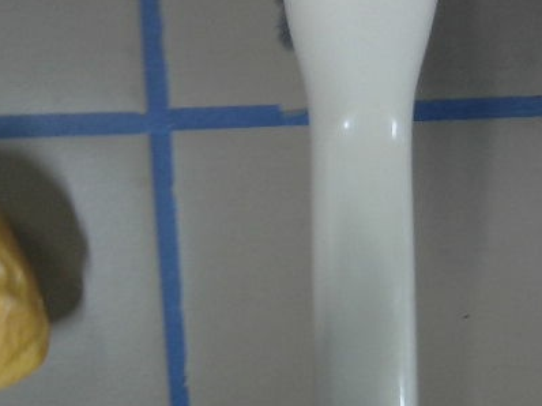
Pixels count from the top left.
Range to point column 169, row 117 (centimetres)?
29 centimetres
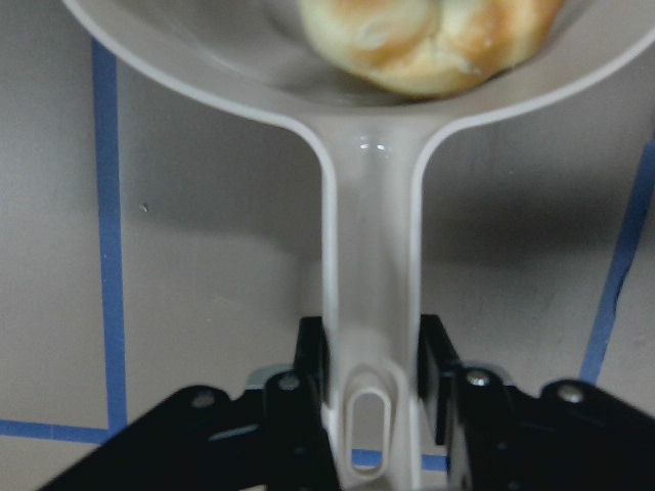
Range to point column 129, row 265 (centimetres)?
22 centimetres
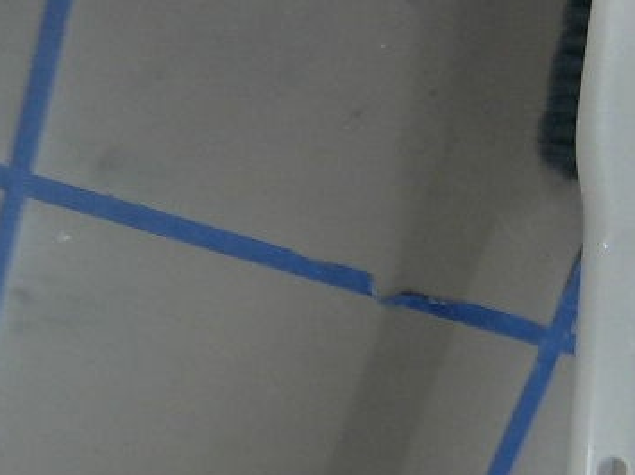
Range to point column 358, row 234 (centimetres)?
35 centimetres
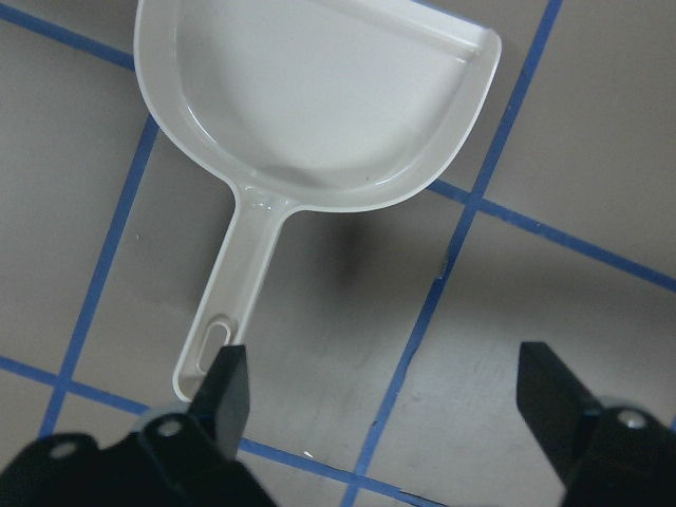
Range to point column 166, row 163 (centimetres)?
36 centimetres
